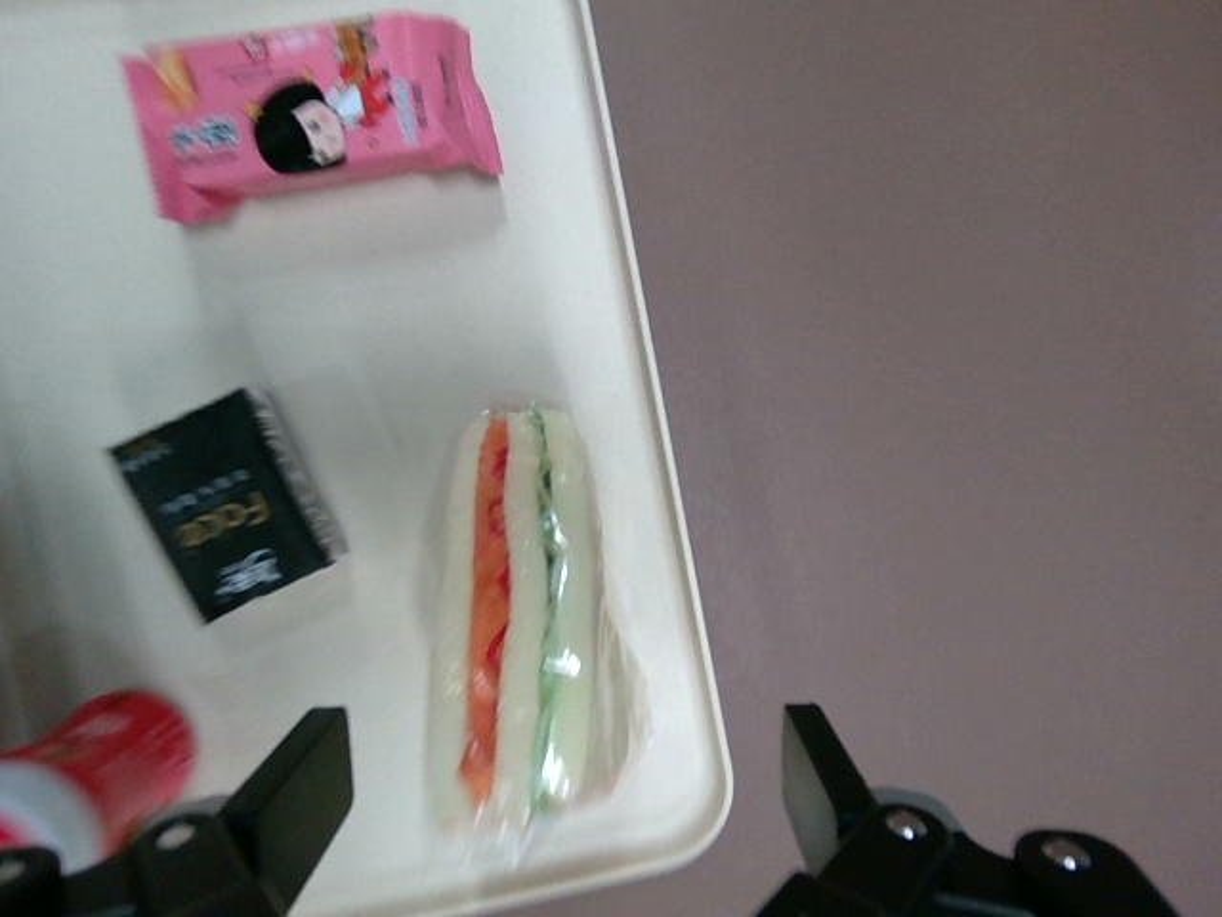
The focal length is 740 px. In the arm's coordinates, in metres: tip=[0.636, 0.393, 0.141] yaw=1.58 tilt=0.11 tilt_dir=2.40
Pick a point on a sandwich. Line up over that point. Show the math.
Sandwich: at (518, 621)
Going straight down, the gripper lands at: (571, 604)
Gap right in the picture ≈ -0.017 m
Gap up in the picture ≈ -0.004 m
Picture right, in the arm's axes = (cos(yaw), sin(yaw)) = (cos(1.58), sin(1.58)) = (-0.009, 1.000)
Picture up, in the arm's axes = (-sin(yaw), cos(yaw)) = (-1.000, -0.009)
Move = gap right × picture right + gap up × picture up = -0.017 × (-0.009, 1.000) + (-0.004) × (-1.000, -0.009) = (0.004, -0.017) m
Target = tip + move = (0.636, 0.393) + (0.004, -0.017) = (0.640, 0.376) m
Distance to move = √(0.004² + (-0.017)²) = 0.017 m
Already lined up (within 0.02 m)? 0.017 < 0.02, so yes
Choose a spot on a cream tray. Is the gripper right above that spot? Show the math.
Cream tray: at (422, 287)
Going straight down, the gripper lands at: (571, 604)
Gap right in the picture ≈ -0.056 m
Gap up in the picture ≈ 0.116 m
Picture right, in the arm's axes = (cos(yaw), sin(yaw)) = (cos(1.58), sin(1.58)) = (-0.009, 1.000)
Picture up, in the arm's axes = (-sin(yaw), cos(yaw)) = (-1.000, -0.009)
Move = gap right × picture right + gap up × picture up = -0.056 × (-0.009, 1.000) + 0.116 × (-1.000, -0.009) = (-0.115, -0.057) m
Target = tip + move = (0.636, 0.393) + (-0.115, -0.057) = (0.521, 0.336) m
Distance to move = √((-0.115)² + (-0.057)²) = 0.128 m
Lined up (within 0.02 m)? 0.128 ≥ 0.02, so no
